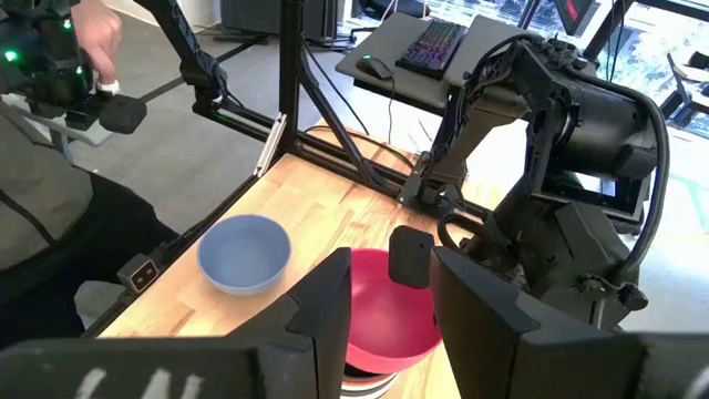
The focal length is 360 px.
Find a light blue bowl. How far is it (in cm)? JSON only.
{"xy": [245, 245], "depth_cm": 66.3}
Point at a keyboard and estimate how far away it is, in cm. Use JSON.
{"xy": [427, 57], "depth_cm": 118.9}
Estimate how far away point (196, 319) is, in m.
0.58
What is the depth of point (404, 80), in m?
1.12
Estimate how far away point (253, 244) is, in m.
0.67
